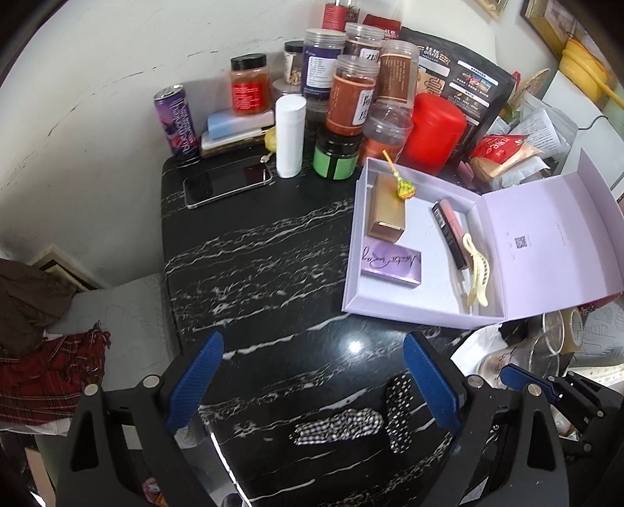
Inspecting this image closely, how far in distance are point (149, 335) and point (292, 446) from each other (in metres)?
0.486

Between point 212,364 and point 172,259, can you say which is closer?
point 212,364

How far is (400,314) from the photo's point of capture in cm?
25.7

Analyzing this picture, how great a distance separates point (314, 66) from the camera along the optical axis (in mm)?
250

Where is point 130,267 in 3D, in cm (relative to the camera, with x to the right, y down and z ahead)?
(-58.1, 1.2, 61.3)

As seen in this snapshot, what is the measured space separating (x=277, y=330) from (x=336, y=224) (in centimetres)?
16.8

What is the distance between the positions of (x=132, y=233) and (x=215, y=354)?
2.008 ft

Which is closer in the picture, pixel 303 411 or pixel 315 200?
pixel 303 411

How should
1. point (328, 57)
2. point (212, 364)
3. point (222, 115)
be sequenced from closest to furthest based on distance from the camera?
point (212, 364) < point (328, 57) < point (222, 115)

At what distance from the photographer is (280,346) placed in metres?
0.260

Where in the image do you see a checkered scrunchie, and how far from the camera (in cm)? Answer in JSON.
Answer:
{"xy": [339, 425], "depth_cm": 20.7}

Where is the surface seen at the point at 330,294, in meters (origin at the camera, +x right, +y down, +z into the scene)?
(0.023, 0.038, 0.292)

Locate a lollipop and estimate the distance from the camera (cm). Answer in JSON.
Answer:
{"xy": [406, 191], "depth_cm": 30.0}

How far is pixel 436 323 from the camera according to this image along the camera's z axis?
0.891 feet

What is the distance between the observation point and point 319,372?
25.1 cm

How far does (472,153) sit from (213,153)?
0.515 m

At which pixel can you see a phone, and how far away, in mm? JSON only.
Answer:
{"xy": [228, 181], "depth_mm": 352}

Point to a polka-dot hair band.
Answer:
(400, 413)

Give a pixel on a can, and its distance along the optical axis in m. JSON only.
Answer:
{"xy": [176, 121], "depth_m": 0.296}

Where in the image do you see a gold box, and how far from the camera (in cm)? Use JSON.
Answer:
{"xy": [386, 211], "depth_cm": 30.4}

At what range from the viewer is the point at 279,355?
256 mm

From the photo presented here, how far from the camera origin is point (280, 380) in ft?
0.797

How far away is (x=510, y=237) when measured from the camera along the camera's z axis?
0.871 ft
